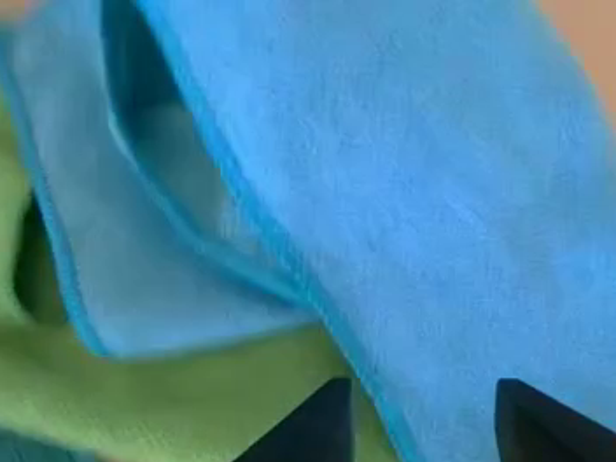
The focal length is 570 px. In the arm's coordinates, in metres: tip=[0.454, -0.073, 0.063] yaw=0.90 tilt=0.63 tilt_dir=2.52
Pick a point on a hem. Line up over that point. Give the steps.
Hem: at (405, 459)
Going straight down, the gripper lands at: (399, 428)
Error right in the image ~ 0.001 m
Error up in the image ~ -0.008 m
Image right, in the arm's axes = (cos(yaw), sin(yaw)) = (cos(0.90), sin(0.90)) = (0.622, 0.783)
Image up, in the arm's axes = (-sin(yaw), cos(yaw)) = (-0.783, 0.622)
Move = error right * image right + error up * image up = 0.001 * (0.622, 0.783) + (-0.008) * (-0.783, 0.622) = (0.007, -0.004) m
New position = tip + move = (0.454, -0.073) + (0.007, -0.004) = (0.461, -0.077) m
Length of the move = sqrt(0.007**2 + (-0.004)**2) = 0.008 m
Lined up to begin with (within 0.02 m)? 0.008 < 0.02, so yes
